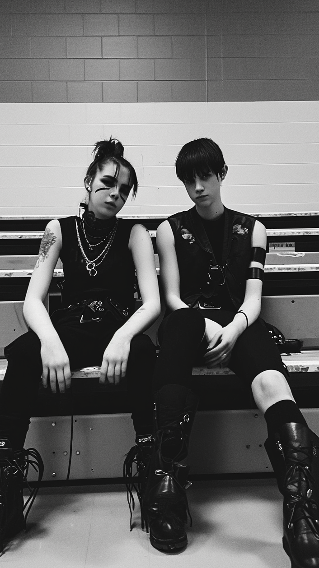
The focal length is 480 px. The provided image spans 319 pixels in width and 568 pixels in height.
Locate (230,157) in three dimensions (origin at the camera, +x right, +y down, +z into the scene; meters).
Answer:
(0.56, -1.01, 3.80)

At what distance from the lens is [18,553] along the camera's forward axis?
3.49 feet

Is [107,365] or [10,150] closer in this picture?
[107,365]

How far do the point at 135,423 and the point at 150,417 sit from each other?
5cm

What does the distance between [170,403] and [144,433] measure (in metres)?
0.16

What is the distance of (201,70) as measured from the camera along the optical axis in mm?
3750

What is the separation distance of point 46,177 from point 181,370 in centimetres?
292

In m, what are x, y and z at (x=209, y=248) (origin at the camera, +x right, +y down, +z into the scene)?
(0.16, -0.12, 1.56)

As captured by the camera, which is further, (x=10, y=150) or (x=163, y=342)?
(x=10, y=150)

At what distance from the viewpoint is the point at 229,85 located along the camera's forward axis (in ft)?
12.4

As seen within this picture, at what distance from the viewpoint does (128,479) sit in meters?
1.26

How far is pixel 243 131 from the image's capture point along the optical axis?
378cm

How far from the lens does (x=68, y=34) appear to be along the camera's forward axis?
3.70 m

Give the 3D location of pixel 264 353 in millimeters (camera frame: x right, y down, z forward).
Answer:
(270, 178, 1228)

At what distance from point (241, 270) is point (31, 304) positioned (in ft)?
2.19

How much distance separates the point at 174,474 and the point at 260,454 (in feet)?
1.38

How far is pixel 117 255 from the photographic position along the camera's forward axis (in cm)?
152

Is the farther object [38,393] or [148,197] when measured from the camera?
[148,197]

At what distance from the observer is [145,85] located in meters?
3.75

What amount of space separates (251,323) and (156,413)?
394 mm

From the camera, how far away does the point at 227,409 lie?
56.3 inches
